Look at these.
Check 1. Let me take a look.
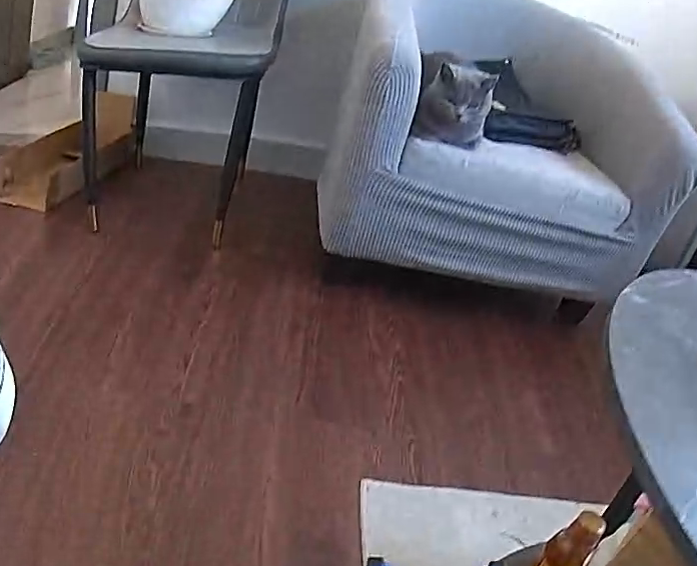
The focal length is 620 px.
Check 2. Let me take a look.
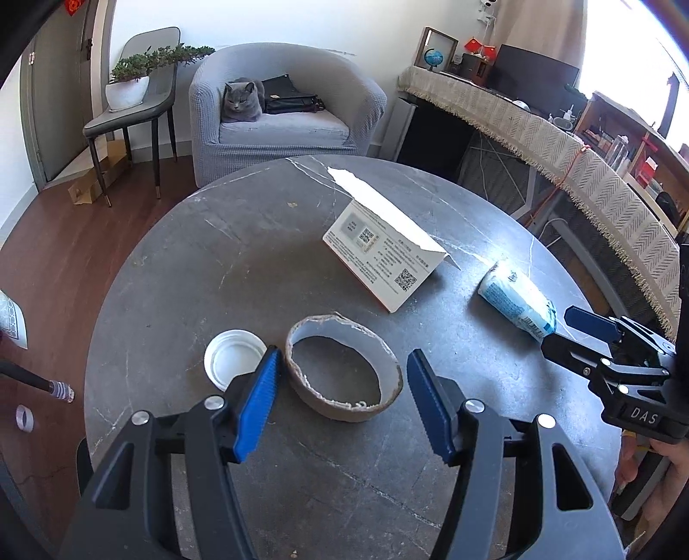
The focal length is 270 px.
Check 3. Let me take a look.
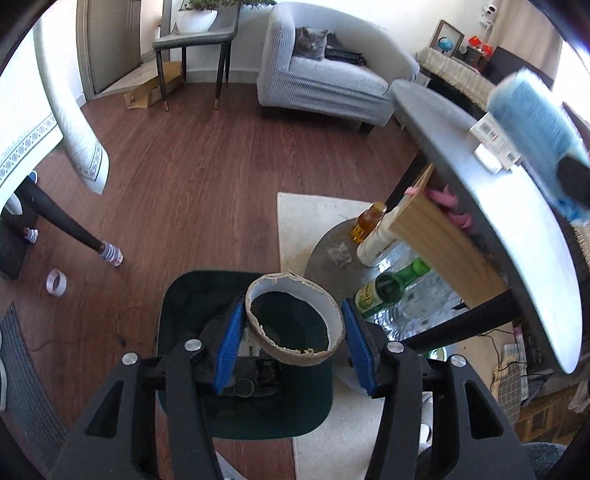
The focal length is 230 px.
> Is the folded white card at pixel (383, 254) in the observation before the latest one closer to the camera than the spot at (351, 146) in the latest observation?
yes
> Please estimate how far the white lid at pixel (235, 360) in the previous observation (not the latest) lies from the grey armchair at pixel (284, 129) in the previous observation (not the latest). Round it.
89cm
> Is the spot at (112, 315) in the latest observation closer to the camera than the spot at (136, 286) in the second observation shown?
no
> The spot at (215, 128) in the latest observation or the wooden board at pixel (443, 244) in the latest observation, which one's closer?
the wooden board at pixel (443, 244) in the latest observation
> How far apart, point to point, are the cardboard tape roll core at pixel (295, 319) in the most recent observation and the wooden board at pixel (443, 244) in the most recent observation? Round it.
28cm
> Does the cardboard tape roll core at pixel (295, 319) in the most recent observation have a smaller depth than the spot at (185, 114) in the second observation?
yes
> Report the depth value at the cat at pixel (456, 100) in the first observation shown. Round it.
102cm
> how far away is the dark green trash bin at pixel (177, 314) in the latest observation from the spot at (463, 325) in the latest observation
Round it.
37cm
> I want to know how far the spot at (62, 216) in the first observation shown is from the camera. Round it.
136cm
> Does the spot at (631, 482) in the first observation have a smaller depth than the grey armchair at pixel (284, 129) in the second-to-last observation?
yes
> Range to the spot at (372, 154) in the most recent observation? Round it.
104cm
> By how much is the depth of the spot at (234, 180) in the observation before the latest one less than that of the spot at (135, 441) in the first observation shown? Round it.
63cm
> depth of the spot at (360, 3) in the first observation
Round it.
149cm
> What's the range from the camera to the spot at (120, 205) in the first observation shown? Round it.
145cm
